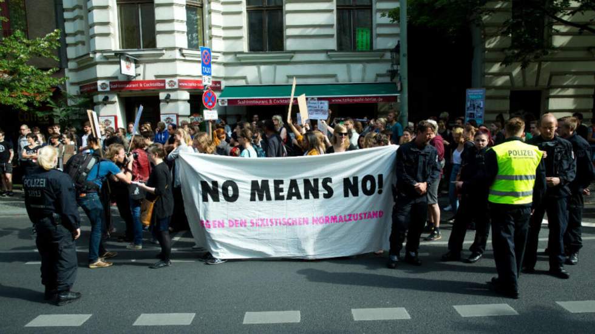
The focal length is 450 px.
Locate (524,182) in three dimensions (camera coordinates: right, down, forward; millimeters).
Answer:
(2358, 164, 4637)

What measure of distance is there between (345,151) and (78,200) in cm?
361

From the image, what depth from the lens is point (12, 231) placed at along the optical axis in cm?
810

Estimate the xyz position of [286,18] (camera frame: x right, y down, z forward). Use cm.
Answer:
(-39, -539, 1620)

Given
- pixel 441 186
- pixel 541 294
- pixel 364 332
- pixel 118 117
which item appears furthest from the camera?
pixel 118 117

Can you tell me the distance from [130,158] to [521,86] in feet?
46.1

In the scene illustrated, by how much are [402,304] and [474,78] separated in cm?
1424

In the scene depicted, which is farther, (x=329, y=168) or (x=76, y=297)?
(x=329, y=168)

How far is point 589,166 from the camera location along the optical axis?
5516mm

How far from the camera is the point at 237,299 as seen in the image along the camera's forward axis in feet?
15.4

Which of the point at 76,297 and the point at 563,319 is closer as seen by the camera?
the point at 563,319

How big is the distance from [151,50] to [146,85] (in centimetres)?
119

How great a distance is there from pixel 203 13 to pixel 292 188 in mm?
11978

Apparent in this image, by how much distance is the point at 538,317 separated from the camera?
4.08 metres

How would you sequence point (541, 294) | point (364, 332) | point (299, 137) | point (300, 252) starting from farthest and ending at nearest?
point (299, 137) > point (300, 252) > point (541, 294) > point (364, 332)

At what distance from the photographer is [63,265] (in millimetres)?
4746

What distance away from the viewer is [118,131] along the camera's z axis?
41.1ft

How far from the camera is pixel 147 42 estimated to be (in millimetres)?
15539

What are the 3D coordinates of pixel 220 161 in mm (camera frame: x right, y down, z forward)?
(-1019, -73, 5934)

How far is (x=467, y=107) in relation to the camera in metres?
12.8

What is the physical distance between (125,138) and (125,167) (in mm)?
3085

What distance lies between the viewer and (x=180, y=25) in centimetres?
1509

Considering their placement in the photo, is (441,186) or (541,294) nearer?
(541,294)
